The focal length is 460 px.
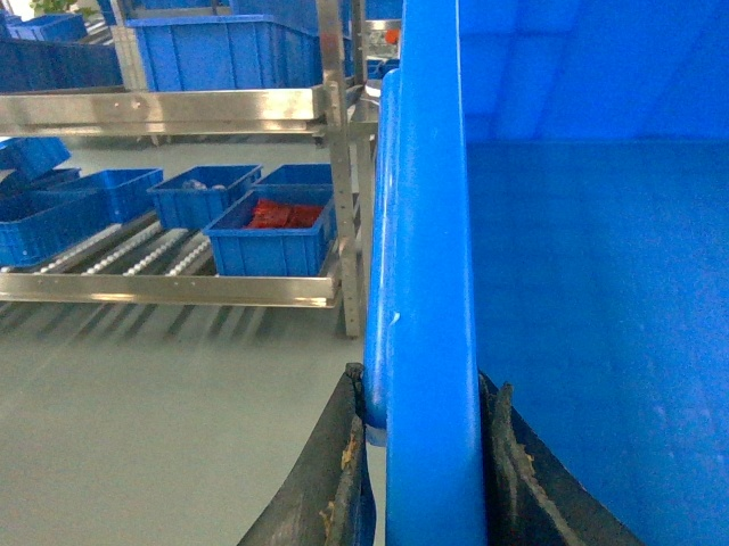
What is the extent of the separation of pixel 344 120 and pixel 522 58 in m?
1.057

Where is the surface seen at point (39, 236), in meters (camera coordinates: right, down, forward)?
(-1.137, -0.161, 1.546)

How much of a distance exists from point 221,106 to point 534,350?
1.075 meters

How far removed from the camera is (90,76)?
5.313ft

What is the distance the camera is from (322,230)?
141.7cm

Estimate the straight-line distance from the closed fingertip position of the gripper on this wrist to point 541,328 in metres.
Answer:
0.164

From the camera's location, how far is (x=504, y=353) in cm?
23.7

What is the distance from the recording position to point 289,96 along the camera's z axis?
108.3 cm

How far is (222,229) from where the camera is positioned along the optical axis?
1.418m

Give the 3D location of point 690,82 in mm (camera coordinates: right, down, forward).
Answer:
(171, -109, 246)

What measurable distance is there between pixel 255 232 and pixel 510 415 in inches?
51.43

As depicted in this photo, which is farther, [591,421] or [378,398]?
[591,421]

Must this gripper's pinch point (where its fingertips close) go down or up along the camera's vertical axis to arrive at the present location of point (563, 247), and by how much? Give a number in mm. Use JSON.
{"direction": "up", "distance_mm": 43}

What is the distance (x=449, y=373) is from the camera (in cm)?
7.7

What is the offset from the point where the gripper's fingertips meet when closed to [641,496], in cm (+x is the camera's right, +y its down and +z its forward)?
(11.1, 7.3, 10.3)

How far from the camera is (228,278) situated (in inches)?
53.84

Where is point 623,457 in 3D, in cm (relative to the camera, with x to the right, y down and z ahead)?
(11.6, 8.2, 21.2)

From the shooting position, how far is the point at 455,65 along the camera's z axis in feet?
0.365

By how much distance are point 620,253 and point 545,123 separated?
0.296ft

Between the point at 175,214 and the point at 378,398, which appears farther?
the point at 175,214

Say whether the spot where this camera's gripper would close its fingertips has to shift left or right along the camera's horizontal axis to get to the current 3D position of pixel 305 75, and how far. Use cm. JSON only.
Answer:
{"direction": "left", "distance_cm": 19.7}

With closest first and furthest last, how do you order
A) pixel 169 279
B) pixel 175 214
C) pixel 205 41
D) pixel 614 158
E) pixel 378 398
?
pixel 378 398, pixel 614 158, pixel 205 41, pixel 169 279, pixel 175 214

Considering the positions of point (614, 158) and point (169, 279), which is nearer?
point (614, 158)

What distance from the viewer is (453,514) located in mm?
66

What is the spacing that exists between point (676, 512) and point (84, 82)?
198.0 centimetres

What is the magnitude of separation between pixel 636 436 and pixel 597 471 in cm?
2.7

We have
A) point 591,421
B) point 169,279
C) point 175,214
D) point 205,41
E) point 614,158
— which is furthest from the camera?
point 175,214
